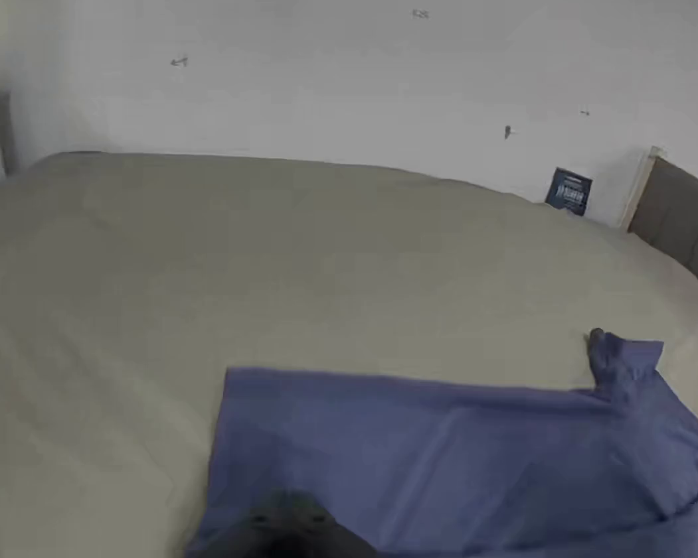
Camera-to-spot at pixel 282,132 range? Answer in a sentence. The camera is 41.1 inches from the spot at pixel 282,132.
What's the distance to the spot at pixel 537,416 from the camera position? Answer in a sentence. I'd say 13.7 inches.
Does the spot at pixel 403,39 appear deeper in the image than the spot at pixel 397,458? yes
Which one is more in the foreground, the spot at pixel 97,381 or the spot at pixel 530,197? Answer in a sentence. The nearer one is the spot at pixel 97,381.
